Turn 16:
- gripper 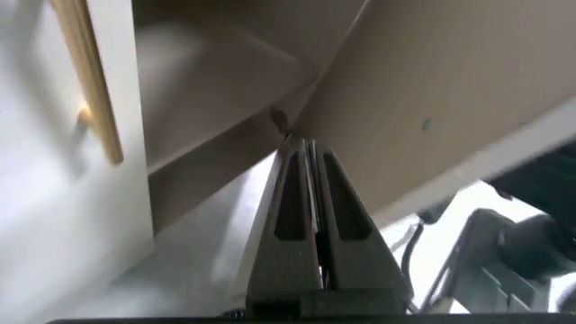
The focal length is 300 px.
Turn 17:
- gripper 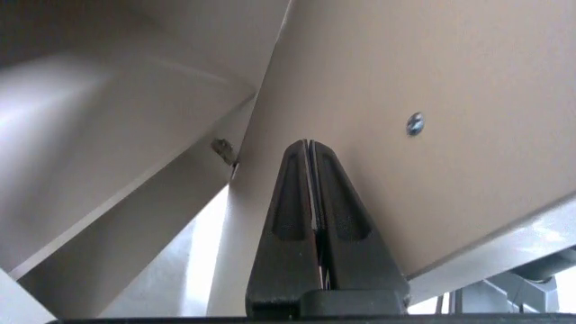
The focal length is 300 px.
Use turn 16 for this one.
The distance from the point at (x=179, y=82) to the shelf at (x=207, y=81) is 42 mm.
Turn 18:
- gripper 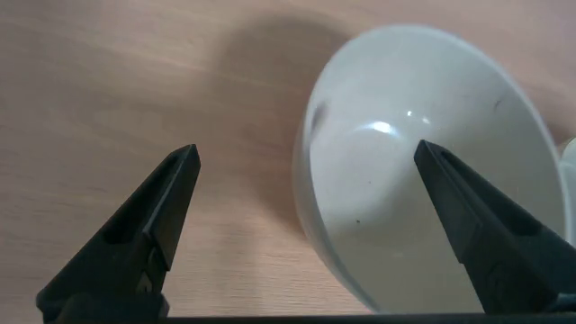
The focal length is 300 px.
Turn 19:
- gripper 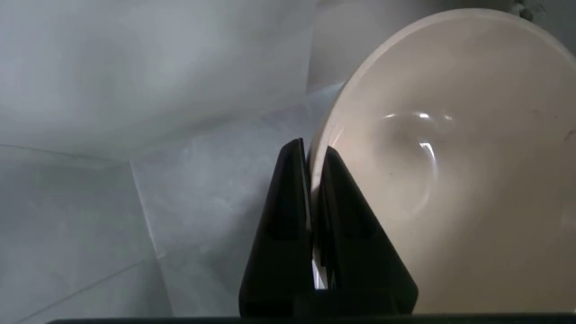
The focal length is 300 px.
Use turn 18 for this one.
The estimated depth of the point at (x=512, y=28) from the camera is 240 mm.
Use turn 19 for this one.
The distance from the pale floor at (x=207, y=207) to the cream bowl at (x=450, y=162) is 597 mm.
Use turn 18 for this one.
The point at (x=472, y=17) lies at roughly 224 mm from the camera.
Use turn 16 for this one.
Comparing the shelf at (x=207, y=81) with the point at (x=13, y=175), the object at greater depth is the shelf at (x=207, y=81).
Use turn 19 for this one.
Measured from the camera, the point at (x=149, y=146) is 547 mm away.
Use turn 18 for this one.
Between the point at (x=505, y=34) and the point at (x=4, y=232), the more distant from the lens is the point at (x=505, y=34).
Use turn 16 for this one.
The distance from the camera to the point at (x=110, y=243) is 428 mm.
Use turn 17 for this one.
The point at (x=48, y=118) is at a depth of 322 mm.
